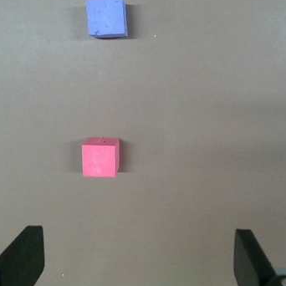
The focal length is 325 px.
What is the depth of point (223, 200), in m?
0.658
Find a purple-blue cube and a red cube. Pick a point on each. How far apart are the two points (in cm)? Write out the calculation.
Purple-blue cube: at (106, 17), depth ≈ 53.6 cm
Red cube: at (101, 158), depth ≈ 58.4 cm
Difference across the image ≈ 24.0 cm
Depth difference = 58.4 − 53.6 = 4.8 cm
Total distance = √(difference across the image² + depth difference²) = √(24.0² + 4.8²) = 24.5 cm
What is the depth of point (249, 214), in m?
0.664
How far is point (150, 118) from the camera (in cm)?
62.8
